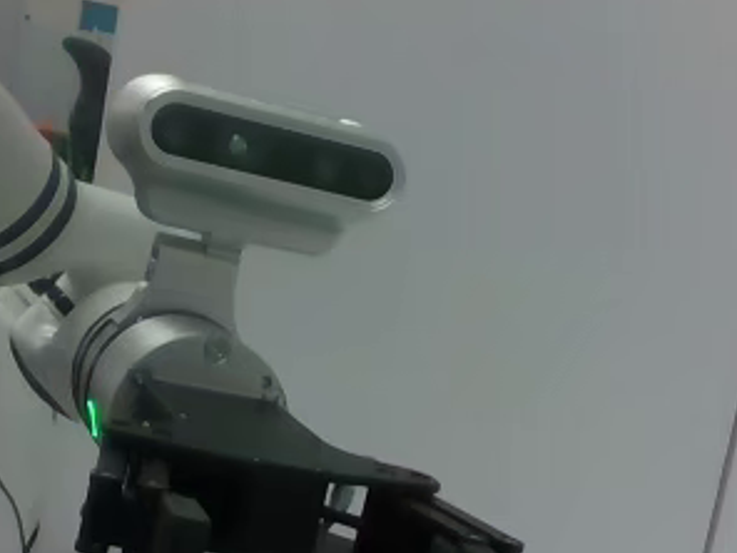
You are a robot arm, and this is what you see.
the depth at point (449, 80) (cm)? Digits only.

83.6

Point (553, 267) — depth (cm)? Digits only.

85.5

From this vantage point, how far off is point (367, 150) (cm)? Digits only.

53.4

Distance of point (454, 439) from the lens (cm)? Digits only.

86.9

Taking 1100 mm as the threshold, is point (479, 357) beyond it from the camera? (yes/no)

No.

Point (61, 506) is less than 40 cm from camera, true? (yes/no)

No.

